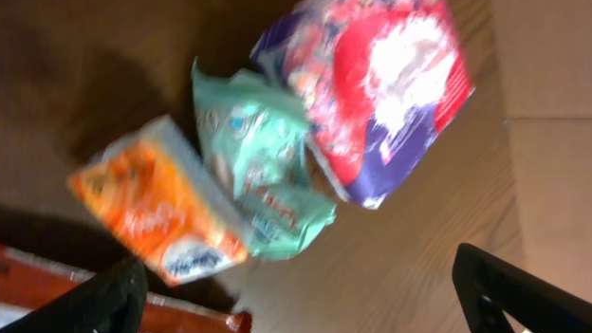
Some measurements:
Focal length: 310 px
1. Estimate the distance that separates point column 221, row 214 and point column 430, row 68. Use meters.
0.153
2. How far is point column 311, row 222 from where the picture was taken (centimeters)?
15.6
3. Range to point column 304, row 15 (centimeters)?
15.1
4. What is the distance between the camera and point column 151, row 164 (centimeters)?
12.7
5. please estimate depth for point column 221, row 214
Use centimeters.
14.1
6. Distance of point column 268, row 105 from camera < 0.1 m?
No.
